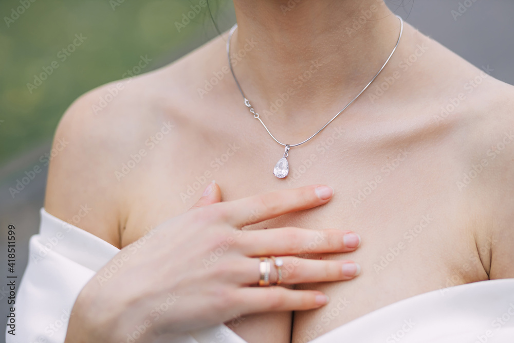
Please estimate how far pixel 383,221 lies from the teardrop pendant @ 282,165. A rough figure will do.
Straight line: 7 cm.
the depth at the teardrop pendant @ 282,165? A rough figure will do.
The teardrop pendant @ 282,165 sits about 40 cm away.
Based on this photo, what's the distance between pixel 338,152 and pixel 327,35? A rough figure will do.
Somewhere around 7 cm.
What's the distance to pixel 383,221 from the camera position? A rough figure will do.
Roughly 37 cm from the viewpoint.
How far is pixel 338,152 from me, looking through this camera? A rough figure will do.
It's about 39 cm away.
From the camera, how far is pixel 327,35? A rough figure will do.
That's 39 cm.
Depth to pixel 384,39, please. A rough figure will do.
Depth: 40 cm.
